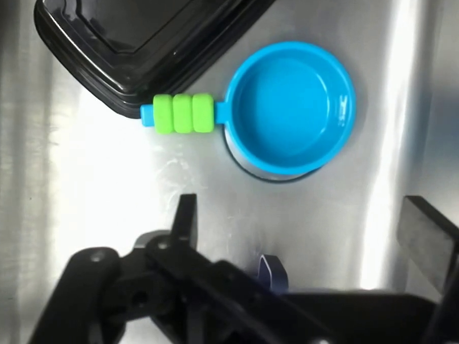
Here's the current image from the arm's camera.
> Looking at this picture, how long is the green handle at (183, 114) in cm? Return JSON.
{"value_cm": 6.4}
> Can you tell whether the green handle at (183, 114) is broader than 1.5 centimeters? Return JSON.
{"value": true}
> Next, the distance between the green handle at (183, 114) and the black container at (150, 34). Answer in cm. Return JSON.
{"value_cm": 6.9}
